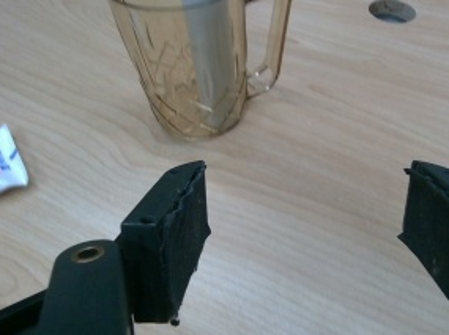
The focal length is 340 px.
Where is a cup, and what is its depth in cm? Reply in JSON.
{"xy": [178, 10], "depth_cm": 16.3}
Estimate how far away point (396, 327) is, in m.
0.171
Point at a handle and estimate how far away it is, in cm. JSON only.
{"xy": [262, 76], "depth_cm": 27.2}
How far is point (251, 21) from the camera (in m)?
0.344
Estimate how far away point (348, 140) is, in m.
0.247
